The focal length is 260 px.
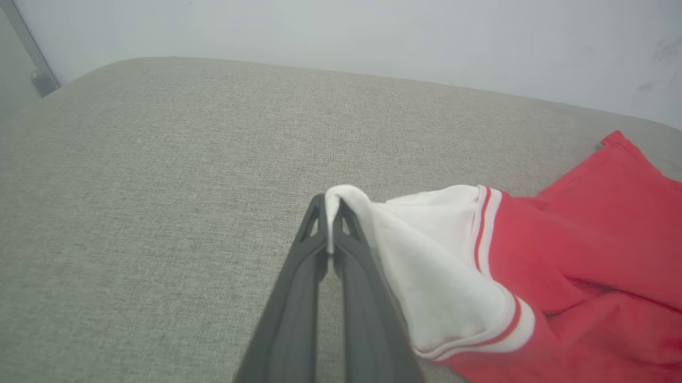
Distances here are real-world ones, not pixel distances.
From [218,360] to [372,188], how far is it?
15.7 cm

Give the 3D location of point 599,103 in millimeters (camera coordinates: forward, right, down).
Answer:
(618, 646, -199)

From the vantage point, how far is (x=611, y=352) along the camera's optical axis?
14.1 cm

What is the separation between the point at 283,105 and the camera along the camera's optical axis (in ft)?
1.00

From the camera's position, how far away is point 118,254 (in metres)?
0.16

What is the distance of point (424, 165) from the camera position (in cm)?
25.0

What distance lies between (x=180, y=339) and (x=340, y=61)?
56.9cm

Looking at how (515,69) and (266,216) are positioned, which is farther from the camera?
(515,69)

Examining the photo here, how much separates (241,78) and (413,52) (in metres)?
0.38

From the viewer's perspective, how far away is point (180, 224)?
18.1 cm

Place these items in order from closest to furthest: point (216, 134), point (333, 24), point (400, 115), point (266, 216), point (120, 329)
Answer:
point (120, 329) < point (266, 216) < point (216, 134) < point (400, 115) < point (333, 24)

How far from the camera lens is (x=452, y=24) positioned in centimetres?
51.9

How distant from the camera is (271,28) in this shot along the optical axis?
1.751 ft

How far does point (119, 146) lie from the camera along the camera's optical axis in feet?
0.75

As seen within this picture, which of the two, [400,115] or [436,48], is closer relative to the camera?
[400,115]

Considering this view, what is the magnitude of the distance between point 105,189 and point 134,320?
0.369 ft

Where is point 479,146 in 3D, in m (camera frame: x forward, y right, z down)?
(0.285, 0.152, -0.041)

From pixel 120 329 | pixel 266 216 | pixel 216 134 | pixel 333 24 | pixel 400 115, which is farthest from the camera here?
pixel 333 24

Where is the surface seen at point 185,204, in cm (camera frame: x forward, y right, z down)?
(19.2, -11.7, 1.6)

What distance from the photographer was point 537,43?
0.54 meters

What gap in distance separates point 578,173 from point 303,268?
321 mm

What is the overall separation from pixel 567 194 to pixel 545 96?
523mm

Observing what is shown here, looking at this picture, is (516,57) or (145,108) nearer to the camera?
(145,108)
